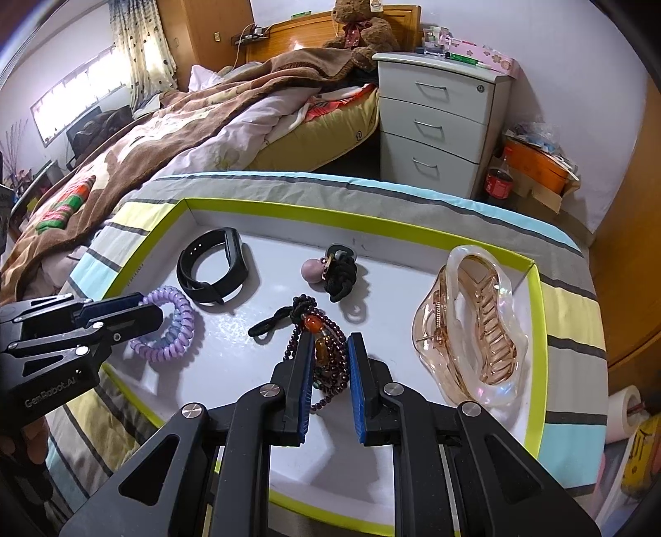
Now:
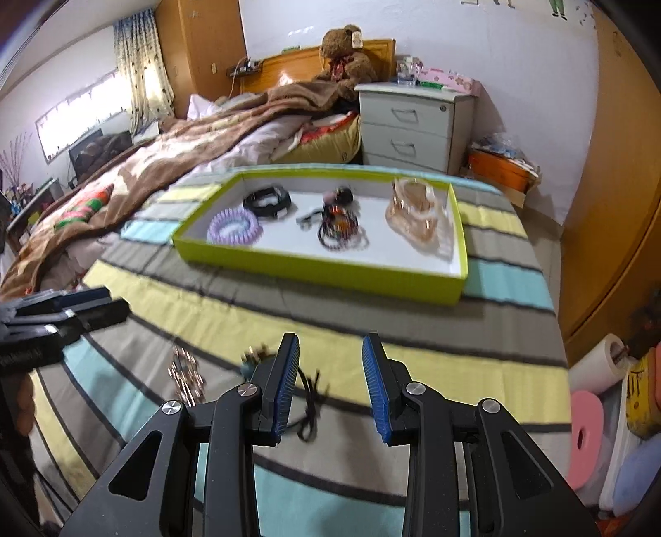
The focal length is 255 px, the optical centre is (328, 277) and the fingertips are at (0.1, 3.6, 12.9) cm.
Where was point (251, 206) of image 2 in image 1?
[187, 271]
